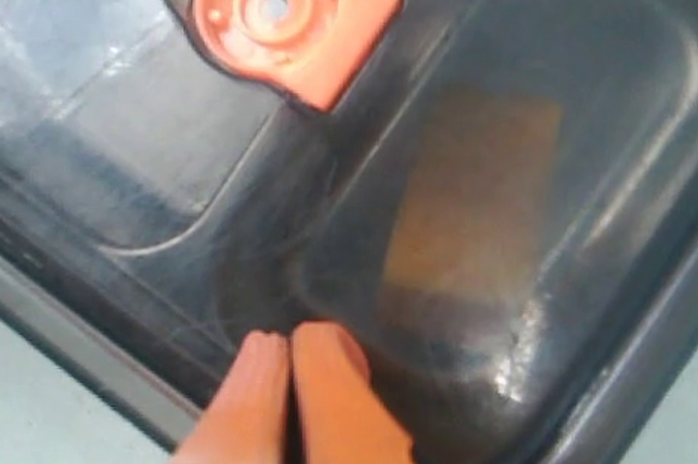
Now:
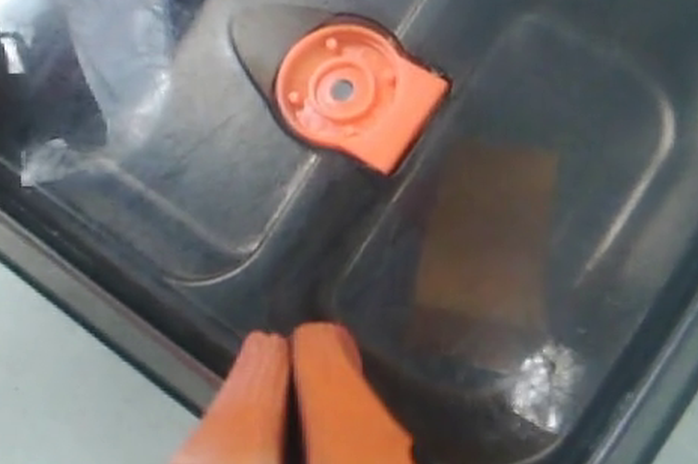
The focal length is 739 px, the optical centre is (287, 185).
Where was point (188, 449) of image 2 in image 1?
on the gripper
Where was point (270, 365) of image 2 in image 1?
on the gripper
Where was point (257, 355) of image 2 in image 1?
on the gripper
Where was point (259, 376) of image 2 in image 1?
on the gripper
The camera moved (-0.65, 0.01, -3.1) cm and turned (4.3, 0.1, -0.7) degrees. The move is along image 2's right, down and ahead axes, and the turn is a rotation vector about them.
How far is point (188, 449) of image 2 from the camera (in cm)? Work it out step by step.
In image 1: it moves with the camera, so can't triangulate
Depth by eye ~ 8.3 cm
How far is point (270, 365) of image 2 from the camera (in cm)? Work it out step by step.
In image 1: it moves with the camera, so can't triangulate
Depth by eye ~ 10.1 cm
